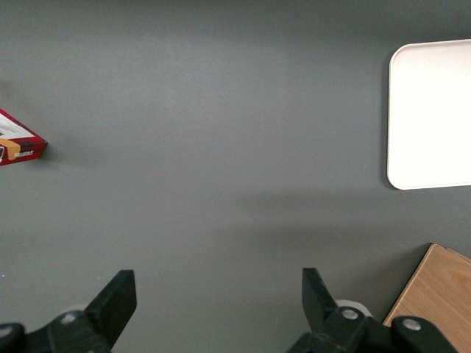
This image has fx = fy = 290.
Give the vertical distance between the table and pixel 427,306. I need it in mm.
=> 72mm
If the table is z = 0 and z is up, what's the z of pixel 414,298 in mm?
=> 42mm
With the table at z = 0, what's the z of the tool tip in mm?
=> 396mm
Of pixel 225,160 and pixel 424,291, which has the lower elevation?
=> Pixel 225,160
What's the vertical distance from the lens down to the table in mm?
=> 546mm
